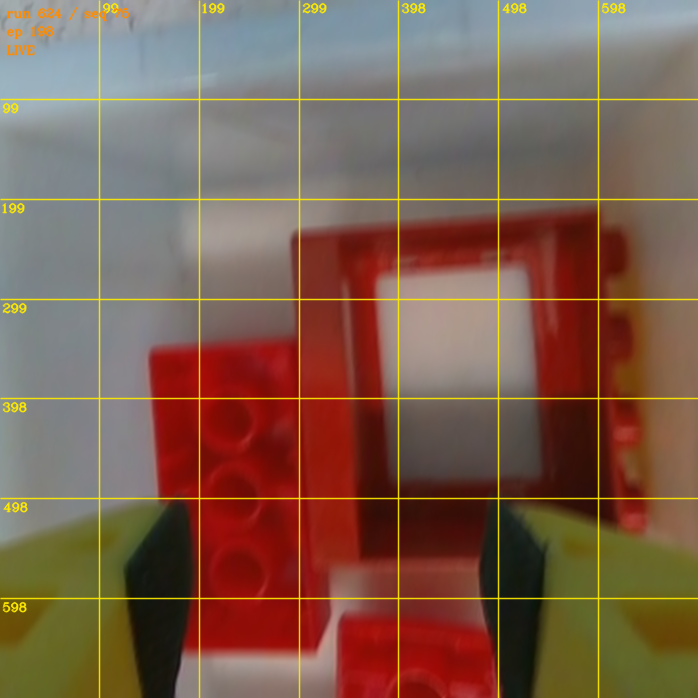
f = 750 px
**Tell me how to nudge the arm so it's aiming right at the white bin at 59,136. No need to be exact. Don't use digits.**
Forty-four millimetres to the left, then thirty-eight millimetres up

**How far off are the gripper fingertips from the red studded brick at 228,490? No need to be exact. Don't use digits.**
Sixty-four millimetres

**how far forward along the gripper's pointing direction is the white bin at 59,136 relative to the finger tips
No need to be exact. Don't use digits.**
Forty-six millimetres

